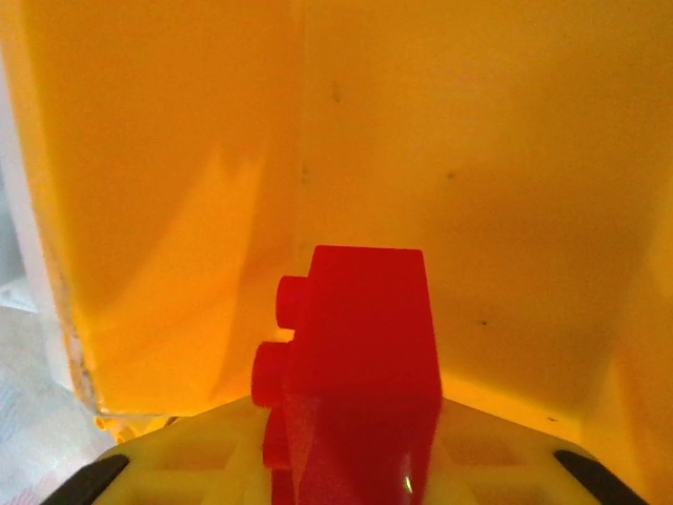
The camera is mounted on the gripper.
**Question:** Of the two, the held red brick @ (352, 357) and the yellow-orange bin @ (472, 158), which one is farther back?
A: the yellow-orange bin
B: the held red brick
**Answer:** A

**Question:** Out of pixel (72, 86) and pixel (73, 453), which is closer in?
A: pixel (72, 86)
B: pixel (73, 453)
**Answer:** A

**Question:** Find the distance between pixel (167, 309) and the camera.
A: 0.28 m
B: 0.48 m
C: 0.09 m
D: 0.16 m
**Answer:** C

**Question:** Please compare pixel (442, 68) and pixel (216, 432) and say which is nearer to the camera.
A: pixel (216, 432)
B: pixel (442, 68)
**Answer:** A

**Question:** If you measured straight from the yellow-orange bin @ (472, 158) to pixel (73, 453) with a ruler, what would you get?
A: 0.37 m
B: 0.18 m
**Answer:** A

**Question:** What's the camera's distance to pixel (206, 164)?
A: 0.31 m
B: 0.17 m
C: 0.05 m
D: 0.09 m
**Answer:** D

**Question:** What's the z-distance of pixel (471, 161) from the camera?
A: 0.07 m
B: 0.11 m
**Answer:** B

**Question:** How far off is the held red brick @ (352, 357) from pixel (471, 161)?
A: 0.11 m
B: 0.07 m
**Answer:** B

